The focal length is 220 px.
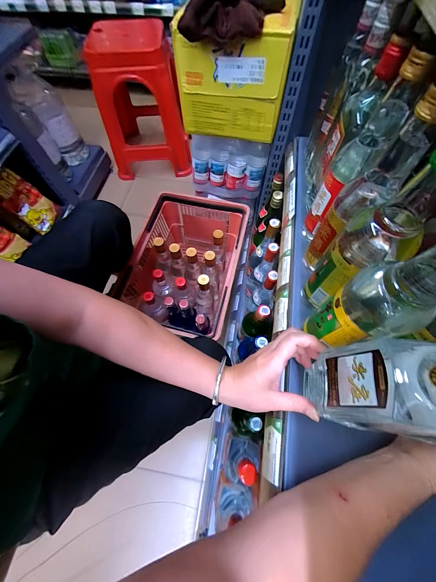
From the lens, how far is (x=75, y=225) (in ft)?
1.651

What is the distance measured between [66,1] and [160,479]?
2.528m

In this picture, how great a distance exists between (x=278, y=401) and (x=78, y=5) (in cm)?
237.1

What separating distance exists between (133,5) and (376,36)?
1.701 metres

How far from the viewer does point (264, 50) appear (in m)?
0.437

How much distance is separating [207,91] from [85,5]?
1.689 m

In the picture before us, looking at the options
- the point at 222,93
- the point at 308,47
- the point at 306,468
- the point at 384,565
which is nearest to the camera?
the point at 306,468

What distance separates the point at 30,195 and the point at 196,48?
76.5 cm

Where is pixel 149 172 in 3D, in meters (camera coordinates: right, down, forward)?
(-0.362, -0.626, 1.184)

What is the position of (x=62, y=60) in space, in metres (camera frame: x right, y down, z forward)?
(-1.087, -1.618, 1.570)

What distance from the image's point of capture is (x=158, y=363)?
11.09 inches

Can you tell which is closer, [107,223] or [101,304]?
[101,304]

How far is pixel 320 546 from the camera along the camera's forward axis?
192 mm

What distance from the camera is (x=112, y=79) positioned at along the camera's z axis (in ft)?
2.813

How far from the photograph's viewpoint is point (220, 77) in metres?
0.490

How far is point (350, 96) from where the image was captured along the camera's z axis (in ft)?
1.019

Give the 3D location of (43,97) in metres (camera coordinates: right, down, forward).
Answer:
(-0.692, -0.768, 0.889)

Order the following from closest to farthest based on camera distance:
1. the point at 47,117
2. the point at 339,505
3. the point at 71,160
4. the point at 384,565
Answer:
1. the point at 339,505
2. the point at 384,565
3. the point at 47,117
4. the point at 71,160

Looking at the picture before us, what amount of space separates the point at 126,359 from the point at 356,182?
0.349m

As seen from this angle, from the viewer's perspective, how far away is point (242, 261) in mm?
858

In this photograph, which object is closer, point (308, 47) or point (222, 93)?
point (308, 47)

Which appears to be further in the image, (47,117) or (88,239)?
(47,117)

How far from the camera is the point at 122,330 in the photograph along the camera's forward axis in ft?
0.917
